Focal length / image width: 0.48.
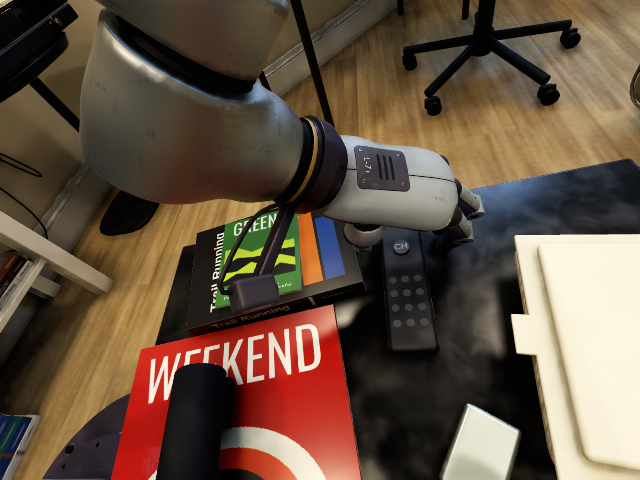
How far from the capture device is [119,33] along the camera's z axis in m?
0.124

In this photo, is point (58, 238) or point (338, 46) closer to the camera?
point (58, 238)

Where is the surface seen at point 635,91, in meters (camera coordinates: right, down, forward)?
(0.826, -0.389, 0.831)

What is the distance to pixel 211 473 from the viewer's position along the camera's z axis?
0.793ft

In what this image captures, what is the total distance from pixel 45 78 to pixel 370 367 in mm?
1612

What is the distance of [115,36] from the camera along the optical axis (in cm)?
12.1

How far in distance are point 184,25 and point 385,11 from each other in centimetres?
205.9

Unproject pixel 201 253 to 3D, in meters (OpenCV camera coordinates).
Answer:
(-0.151, 0.017, 0.405)

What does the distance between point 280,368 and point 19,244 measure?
0.949m

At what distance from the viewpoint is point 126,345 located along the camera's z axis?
93.8 cm

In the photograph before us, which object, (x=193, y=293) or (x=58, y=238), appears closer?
(x=193, y=293)

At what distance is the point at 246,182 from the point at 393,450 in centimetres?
23.5

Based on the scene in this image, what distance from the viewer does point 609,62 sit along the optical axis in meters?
1.084

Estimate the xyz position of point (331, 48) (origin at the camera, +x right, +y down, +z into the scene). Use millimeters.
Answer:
(59, -976, 1618)

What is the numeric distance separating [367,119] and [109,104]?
4.066 feet

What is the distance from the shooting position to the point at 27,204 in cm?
115.9

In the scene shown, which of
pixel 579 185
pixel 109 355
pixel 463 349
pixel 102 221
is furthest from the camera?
pixel 102 221

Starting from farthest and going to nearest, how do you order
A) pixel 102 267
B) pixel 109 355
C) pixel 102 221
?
1. pixel 102 221
2. pixel 102 267
3. pixel 109 355

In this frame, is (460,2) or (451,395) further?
(460,2)

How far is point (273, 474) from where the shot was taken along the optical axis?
25.9cm

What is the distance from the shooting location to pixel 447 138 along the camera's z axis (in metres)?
1.081

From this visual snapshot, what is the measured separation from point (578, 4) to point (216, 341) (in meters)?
1.903

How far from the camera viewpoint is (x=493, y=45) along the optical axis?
1109mm
